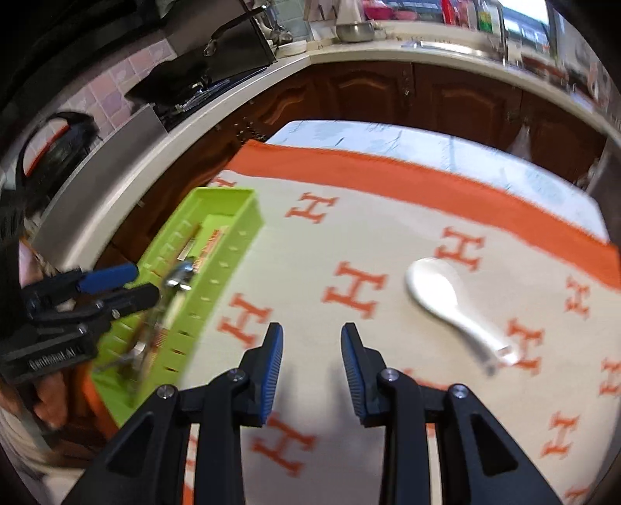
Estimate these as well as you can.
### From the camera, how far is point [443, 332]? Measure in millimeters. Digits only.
172

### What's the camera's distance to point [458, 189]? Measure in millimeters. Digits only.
245

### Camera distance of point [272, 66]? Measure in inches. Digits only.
22

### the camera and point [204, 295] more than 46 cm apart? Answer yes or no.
No

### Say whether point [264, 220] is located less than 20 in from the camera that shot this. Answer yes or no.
Yes

